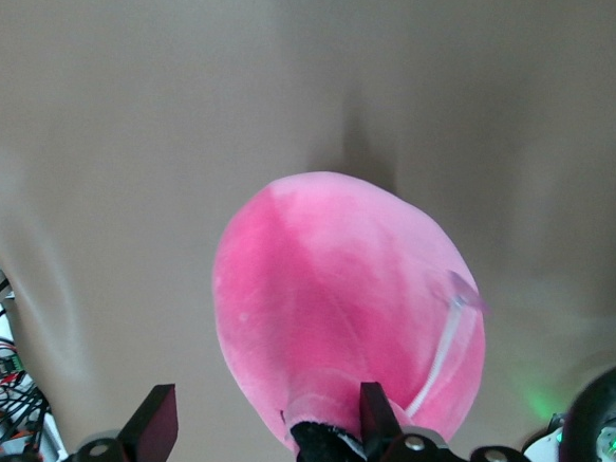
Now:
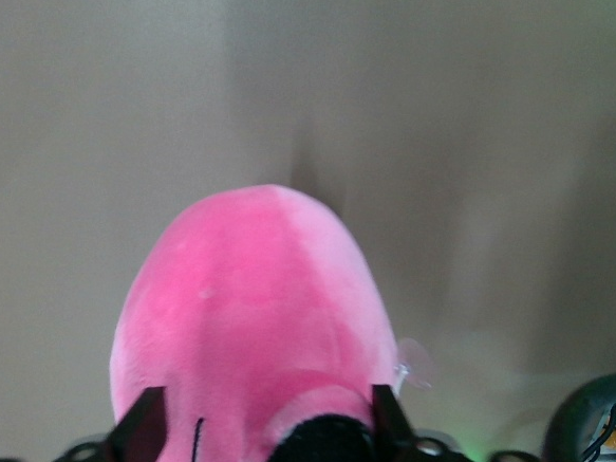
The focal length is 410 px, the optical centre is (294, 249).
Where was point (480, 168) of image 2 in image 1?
[538, 112]
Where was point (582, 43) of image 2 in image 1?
out of view
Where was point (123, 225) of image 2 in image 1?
[191, 203]
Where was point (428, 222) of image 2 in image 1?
[484, 173]
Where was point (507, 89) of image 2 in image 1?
[568, 22]
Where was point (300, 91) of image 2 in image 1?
[346, 55]
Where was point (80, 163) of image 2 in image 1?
[148, 150]
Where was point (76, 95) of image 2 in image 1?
[138, 87]
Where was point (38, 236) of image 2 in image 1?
[119, 220]
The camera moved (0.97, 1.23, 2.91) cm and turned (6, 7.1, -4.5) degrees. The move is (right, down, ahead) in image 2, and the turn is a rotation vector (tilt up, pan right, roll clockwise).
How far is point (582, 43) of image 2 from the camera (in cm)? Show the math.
Match in image 1: out of view, so can't triangulate
Depth ≈ 51.0 cm
